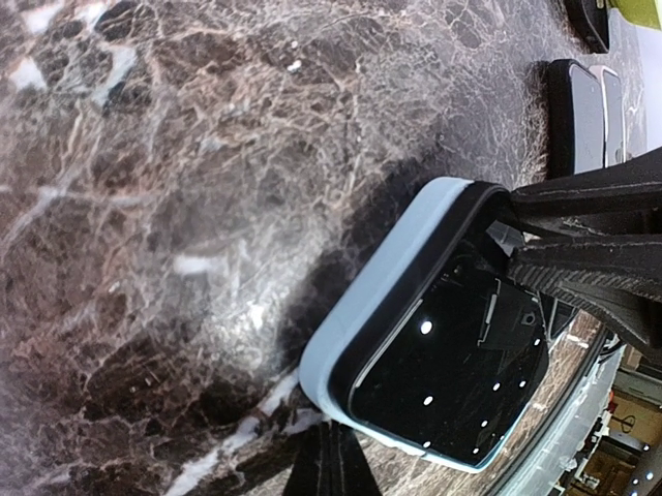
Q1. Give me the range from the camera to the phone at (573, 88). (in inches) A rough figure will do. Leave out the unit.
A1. 5

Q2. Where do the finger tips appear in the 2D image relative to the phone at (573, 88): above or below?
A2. below

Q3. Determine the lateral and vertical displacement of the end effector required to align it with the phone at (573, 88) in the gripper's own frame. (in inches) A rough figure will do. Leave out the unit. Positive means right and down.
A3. (+4, -4)

